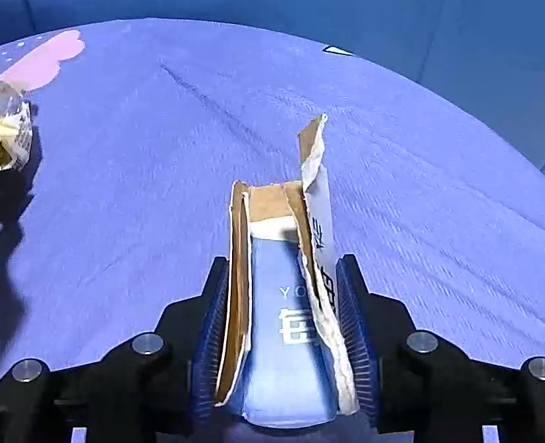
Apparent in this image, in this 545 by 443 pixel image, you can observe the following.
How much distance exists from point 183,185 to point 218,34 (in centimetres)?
12.4

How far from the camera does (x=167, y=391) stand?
71 mm

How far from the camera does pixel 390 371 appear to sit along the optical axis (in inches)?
2.95

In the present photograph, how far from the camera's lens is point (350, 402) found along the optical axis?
9.3cm

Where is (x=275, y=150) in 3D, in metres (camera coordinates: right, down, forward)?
(0.001, -0.033, 0.192)

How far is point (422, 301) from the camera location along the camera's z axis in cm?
15.3

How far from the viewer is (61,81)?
0.706 ft

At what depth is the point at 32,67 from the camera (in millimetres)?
224

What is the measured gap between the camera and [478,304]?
0.151 metres

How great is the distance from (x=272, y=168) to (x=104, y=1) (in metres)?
0.212

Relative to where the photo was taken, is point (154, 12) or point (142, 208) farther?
point (154, 12)

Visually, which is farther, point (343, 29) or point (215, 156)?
point (343, 29)

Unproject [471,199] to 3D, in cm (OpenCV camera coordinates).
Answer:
(9.6, -0.8, 18.1)

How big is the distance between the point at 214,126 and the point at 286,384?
139mm

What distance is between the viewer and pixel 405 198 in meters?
0.180

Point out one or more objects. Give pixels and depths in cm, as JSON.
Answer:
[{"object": "torn blue carton", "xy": [284, 296], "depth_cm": 11.2}]

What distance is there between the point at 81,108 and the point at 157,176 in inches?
2.80

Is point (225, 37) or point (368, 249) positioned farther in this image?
point (225, 37)
